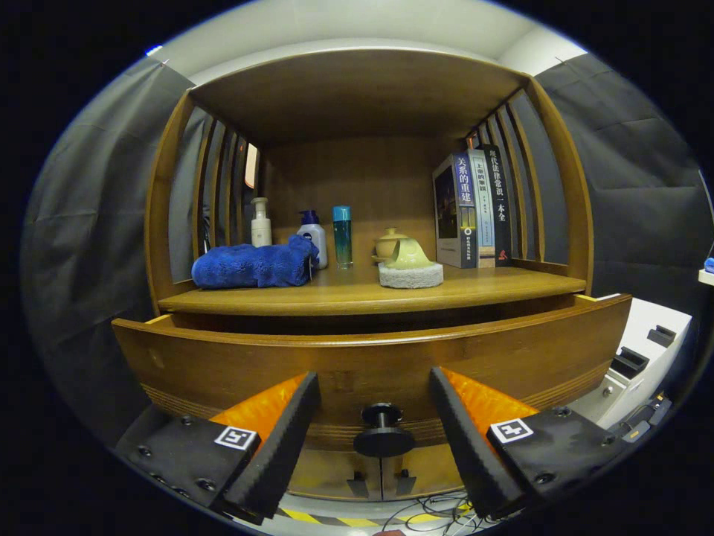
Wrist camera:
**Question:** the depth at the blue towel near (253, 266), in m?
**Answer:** 0.31 m

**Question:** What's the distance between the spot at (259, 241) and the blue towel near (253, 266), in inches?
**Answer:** 10 in

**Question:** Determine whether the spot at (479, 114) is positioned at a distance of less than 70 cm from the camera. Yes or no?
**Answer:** yes

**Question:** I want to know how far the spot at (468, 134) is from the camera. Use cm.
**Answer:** 49 cm

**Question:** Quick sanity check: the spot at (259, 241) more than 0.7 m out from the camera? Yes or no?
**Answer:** no

